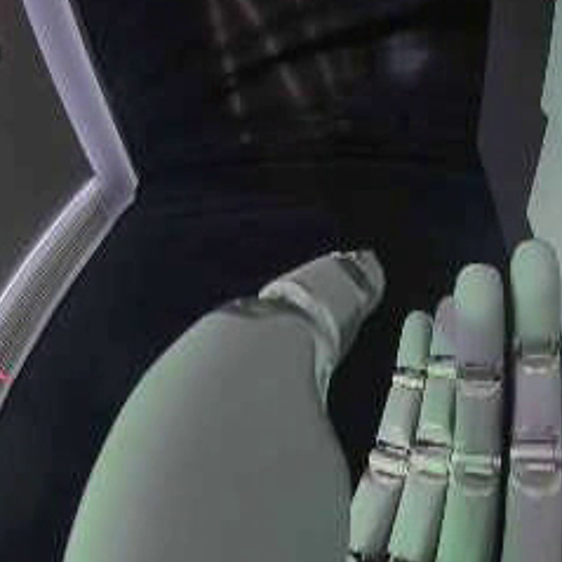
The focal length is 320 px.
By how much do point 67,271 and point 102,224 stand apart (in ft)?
0.863

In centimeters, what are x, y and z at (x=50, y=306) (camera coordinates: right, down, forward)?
(-95.8, 3.4, 116.8)

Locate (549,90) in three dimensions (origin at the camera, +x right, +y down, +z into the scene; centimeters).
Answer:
(25.5, -17.3, 23.9)

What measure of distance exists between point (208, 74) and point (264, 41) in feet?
0.952

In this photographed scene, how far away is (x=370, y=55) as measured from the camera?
1172 millimetres

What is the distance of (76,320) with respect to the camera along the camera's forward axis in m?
1.107

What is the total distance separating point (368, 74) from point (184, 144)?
902 millimetres

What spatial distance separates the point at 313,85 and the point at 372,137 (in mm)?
299

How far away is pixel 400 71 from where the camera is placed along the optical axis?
1.160 metres

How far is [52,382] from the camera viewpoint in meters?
0.942

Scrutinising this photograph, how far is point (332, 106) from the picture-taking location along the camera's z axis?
131.7 cm

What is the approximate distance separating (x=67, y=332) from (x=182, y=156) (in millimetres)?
891

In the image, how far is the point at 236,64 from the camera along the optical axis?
1.342 meters

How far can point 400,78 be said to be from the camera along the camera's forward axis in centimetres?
117.2

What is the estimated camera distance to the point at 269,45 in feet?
4.148

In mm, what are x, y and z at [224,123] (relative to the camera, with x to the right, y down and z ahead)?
(-269, -600, 1487)

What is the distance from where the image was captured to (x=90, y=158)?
1463 mm

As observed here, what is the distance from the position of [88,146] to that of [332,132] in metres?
1.168
